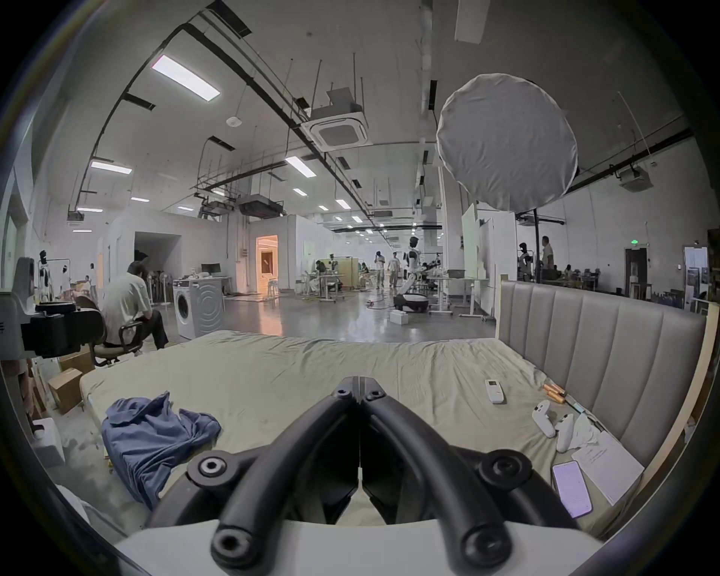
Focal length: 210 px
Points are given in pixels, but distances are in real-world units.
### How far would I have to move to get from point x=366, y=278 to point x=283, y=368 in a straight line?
724 centimeters

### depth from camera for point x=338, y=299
637 centimeters

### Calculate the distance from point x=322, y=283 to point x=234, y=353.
603 centimeters

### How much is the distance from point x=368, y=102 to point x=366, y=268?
563 centimeters

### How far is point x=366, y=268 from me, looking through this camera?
803 centimeters

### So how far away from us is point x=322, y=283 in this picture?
697 centimeters

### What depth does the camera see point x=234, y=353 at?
99 centimeters

